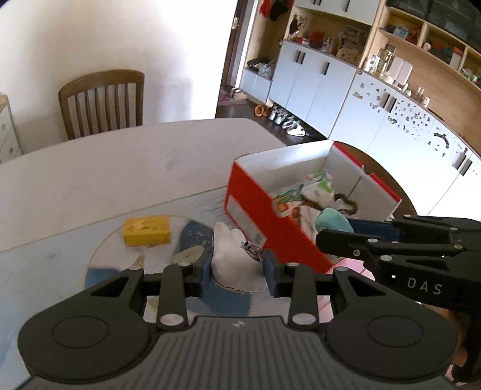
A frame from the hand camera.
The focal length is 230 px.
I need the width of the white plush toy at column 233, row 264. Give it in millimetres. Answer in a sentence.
The breadth of the white plush toy at column 233, row 264 is about 30mm.
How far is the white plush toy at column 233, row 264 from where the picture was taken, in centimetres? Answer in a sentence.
The white plush toy at column 233, row 264 appears at a camera distance of 13cm.
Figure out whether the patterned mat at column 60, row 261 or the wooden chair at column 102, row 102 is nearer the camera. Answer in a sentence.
Of the wooden chair at column 102, row 102 and the patterned mat at column 60, row 261, nearest the camera position is the patterned mat.
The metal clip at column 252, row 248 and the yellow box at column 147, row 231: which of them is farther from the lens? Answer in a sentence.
Of the two, the metal clip at column 252, row 248 and the yellow box at column 147, row 231, the farther is the yellow box.
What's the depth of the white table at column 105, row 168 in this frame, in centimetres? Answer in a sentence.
The white table at column 105, row 168 sits 42cm from the camera.
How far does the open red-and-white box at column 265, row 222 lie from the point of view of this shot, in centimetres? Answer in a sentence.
The depth of the open red-and-white box at column 265, row 222 is 32cm.
